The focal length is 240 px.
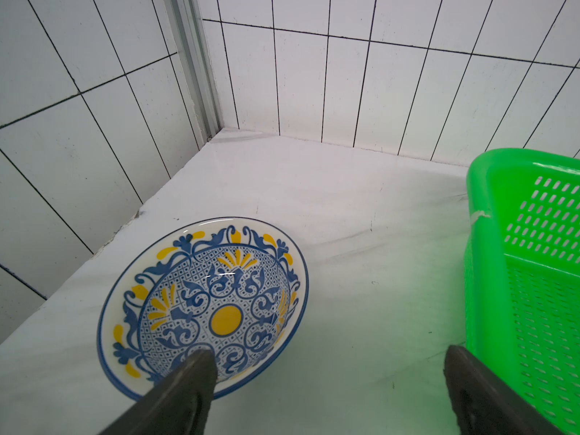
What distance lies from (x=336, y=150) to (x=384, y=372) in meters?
0.287

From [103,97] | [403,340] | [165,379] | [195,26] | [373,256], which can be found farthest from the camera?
[195,26]

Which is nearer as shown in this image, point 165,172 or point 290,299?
point 290,299

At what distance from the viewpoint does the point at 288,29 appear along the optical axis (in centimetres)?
33.7

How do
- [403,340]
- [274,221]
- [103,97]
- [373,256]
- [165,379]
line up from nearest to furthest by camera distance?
[165,379] < [403,340] < [373,256] < [274,221] < [103,97]

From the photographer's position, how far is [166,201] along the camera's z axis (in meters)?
0.299

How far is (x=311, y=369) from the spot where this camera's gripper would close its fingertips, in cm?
9.5

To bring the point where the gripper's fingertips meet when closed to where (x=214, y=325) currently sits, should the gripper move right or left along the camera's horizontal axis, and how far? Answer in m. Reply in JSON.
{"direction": "left", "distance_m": 0.070}

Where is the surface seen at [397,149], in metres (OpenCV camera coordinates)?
(0.180, -0.106, 0.387)

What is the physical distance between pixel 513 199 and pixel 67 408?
0.375 meters

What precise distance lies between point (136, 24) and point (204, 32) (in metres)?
0.089

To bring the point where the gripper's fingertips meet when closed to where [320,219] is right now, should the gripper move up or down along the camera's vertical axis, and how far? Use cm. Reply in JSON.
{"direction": "up", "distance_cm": 4.8}

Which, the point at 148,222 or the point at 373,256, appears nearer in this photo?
the point at 373,256

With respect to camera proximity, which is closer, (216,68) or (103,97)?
(103,97)

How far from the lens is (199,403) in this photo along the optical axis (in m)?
0.087

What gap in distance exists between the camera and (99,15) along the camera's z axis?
0.947ft

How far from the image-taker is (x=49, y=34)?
0.261 metres

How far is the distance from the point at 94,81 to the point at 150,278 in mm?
237

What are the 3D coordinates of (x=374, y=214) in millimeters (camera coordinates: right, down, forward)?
(102, -3, 281)

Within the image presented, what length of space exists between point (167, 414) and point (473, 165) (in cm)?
25.2

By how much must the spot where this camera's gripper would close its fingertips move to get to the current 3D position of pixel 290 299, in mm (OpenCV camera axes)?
(-9, 10, 98)

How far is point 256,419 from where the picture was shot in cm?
15.6

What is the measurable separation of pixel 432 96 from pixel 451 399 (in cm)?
37.3

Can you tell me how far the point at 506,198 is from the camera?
210mm

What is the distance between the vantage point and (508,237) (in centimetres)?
23.1

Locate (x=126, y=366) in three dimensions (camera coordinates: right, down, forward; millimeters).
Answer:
(-98, 84, 160)

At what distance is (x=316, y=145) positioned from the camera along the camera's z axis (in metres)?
0.386
